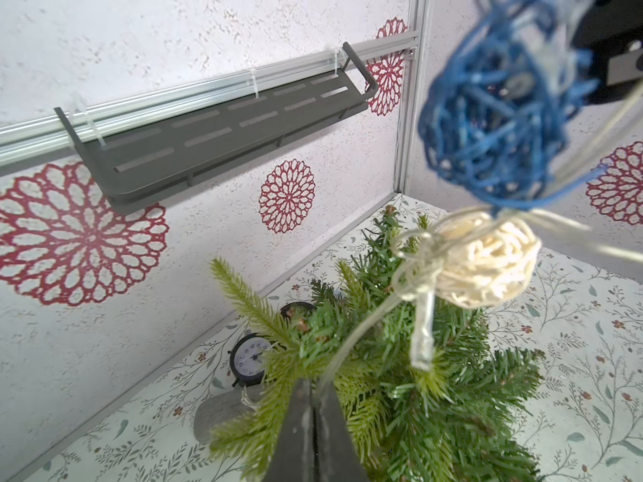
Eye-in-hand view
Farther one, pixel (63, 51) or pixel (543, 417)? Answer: pixel (543, 417)
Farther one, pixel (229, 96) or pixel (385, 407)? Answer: pixel (229, 96)
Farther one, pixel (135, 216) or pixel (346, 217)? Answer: pixel (346, 217)
